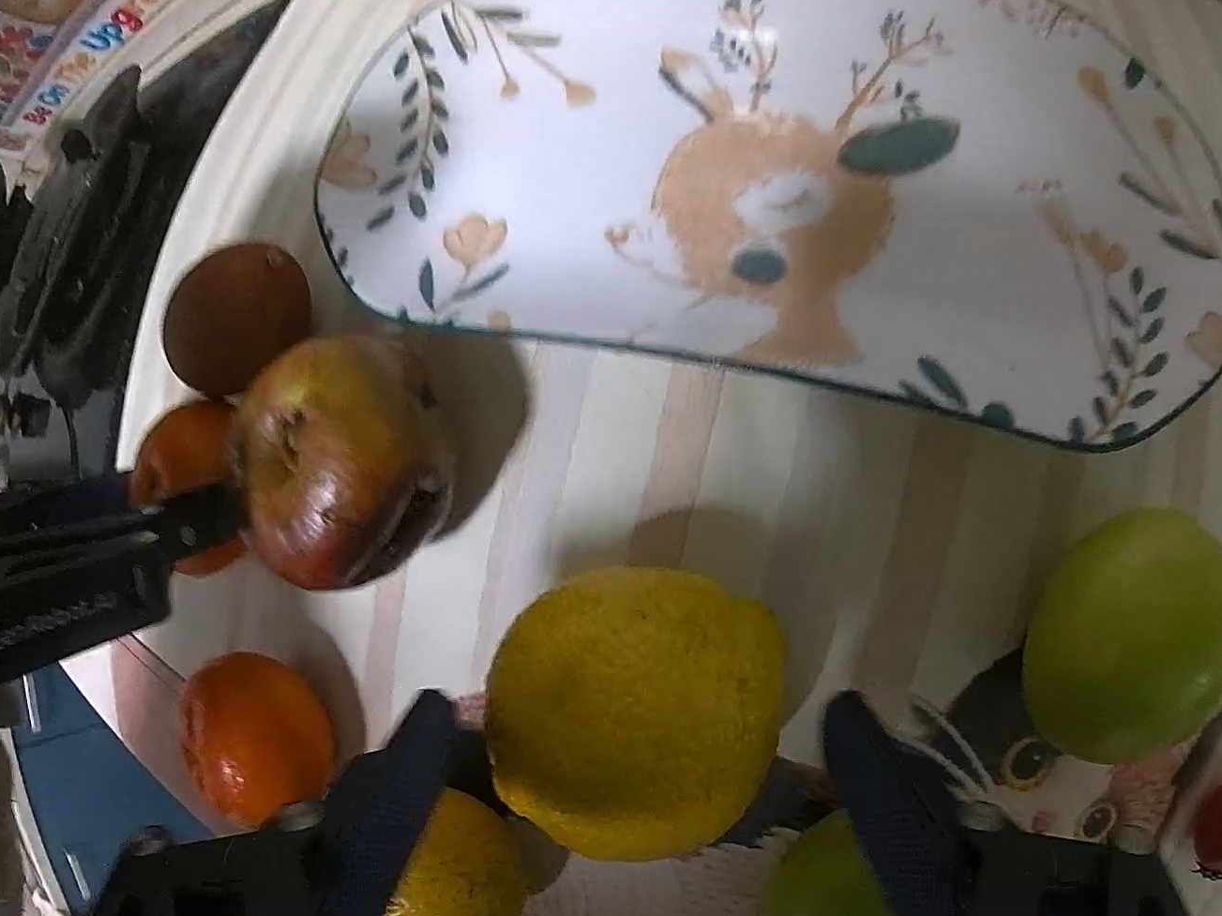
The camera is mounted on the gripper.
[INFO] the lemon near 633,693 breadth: 0.055 metres
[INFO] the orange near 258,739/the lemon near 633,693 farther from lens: the orange
